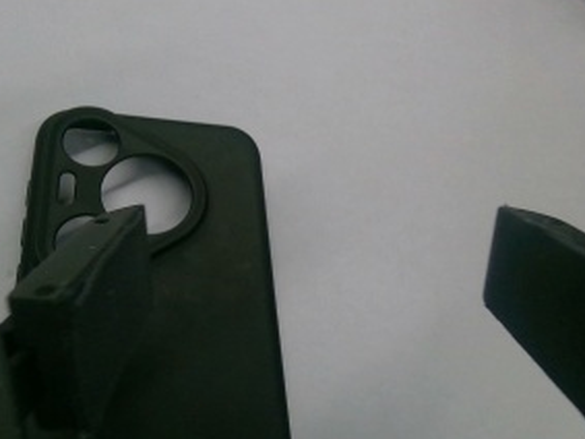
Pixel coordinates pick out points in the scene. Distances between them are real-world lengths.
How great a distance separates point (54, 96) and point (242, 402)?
13.0 cm

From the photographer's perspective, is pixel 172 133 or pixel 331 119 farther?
pixel 331 119

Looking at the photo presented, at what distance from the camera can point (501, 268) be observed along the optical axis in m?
0.096

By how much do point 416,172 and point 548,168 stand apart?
88 mm

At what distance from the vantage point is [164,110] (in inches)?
7.03

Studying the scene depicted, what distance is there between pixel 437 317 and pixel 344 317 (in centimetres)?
4.1

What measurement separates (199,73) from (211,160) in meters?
0.051

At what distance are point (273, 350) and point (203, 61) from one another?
0.128 metres

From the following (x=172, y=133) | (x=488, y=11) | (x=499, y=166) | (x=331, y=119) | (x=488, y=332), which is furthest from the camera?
(x=488, y=11)

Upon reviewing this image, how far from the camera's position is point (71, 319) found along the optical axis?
0.064 metres

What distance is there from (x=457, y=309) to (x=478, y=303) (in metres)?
0.012

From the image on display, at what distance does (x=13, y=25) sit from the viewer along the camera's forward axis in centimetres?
17.2

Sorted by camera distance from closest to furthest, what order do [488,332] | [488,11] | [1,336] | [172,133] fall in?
[1,336] → [172,133] → [488,332] → [488,11]

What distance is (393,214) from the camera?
0.196 metres

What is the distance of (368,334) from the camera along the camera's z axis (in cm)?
16.8

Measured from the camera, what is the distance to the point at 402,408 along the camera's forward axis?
160 millimetres

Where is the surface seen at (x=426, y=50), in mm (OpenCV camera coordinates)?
(75, -94, 254)

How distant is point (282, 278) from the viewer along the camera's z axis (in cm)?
16.5

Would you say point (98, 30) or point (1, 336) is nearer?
point (1, 336)

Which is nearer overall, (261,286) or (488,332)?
(261,286)

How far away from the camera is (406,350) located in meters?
0.170

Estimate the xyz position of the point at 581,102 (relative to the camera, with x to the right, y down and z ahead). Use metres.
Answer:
(0.180, -0.073, 0.286)

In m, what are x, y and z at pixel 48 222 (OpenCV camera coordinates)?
(-0.077, 0.001, 0.138)
